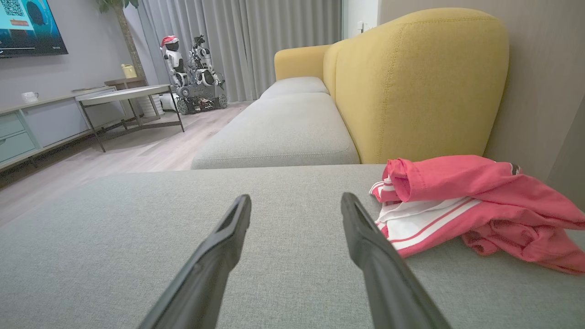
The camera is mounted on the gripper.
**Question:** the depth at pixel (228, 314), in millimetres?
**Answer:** 229

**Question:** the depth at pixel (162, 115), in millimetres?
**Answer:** 3191

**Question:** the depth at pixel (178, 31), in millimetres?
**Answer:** 3259

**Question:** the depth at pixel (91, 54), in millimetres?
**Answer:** 2440

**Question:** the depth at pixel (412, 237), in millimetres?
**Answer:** 264

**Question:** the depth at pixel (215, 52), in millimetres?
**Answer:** 3399

